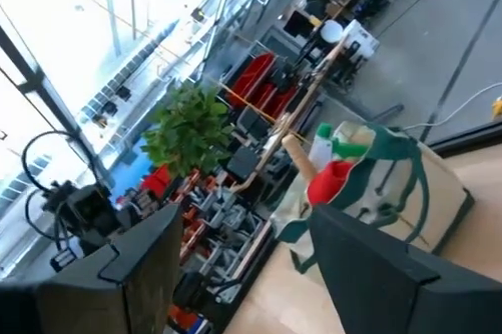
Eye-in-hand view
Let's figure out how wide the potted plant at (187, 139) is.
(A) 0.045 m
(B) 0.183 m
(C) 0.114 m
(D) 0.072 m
B
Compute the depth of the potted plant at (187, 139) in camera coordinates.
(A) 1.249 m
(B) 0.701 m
B
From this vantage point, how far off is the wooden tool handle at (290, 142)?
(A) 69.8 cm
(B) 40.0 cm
B
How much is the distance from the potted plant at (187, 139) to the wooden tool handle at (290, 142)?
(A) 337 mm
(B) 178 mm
A
